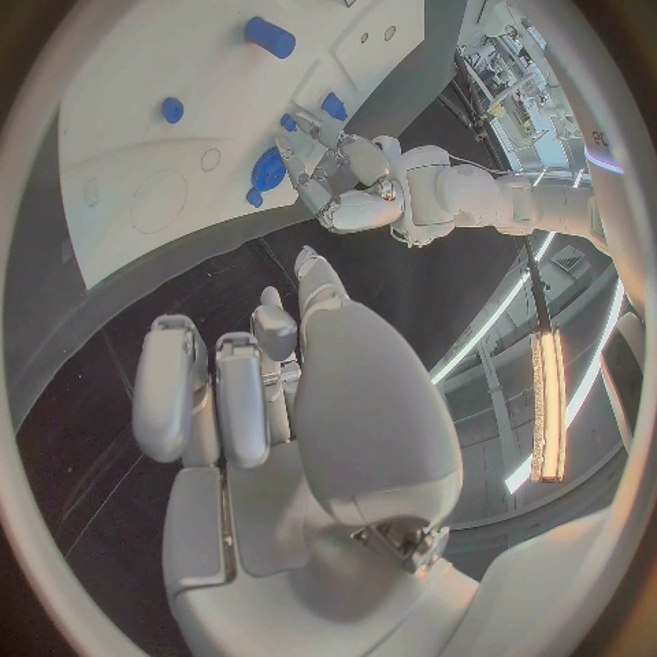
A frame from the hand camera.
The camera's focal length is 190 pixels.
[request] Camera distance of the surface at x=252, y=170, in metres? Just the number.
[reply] 0.208
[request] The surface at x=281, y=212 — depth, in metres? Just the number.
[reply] 0.394
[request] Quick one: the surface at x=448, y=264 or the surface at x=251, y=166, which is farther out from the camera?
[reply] surface at x=448, y=264
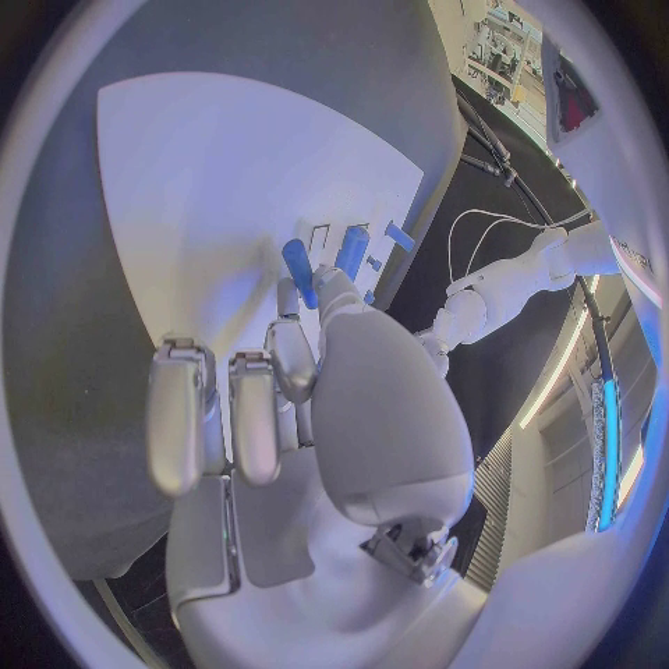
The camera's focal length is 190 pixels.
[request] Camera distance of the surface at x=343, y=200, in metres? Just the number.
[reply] 0.150
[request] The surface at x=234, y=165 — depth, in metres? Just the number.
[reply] 0.070
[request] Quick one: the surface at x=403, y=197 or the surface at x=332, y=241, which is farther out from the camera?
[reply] surface at x=403, y=197
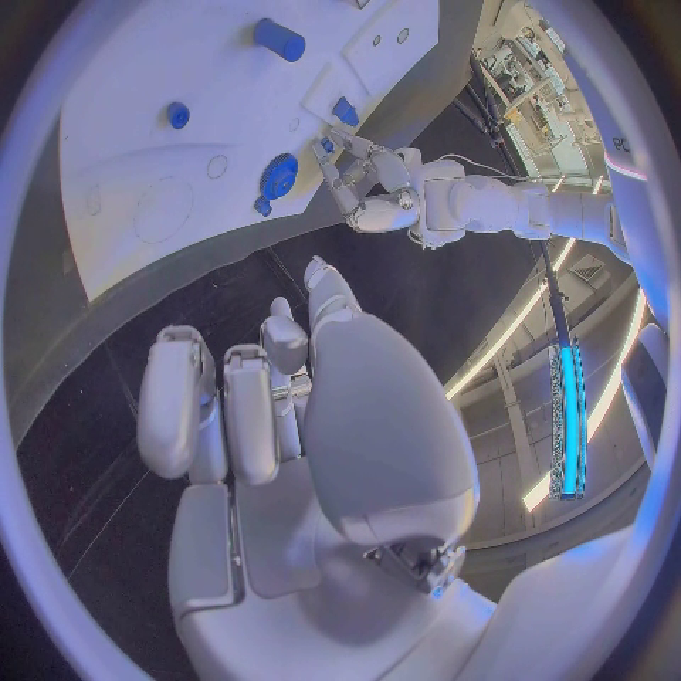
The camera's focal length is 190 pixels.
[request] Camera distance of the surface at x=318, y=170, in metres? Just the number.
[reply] 0.304
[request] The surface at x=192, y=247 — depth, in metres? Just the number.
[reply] 0.199
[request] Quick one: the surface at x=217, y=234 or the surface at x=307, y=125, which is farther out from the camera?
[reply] surface at x=217, y=234
